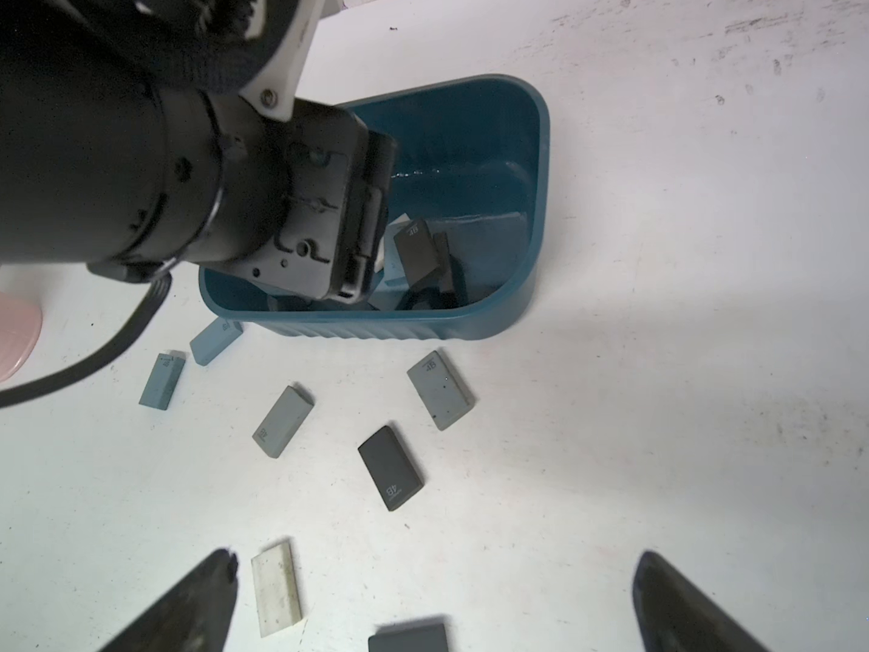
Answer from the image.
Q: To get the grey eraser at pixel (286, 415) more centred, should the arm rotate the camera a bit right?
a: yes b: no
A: b
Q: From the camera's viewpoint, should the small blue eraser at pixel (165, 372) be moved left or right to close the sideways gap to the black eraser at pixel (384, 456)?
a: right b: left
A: a
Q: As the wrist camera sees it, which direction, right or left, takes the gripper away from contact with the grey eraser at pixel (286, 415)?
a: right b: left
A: a
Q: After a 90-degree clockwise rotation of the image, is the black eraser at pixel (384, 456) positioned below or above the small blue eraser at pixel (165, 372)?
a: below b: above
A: a
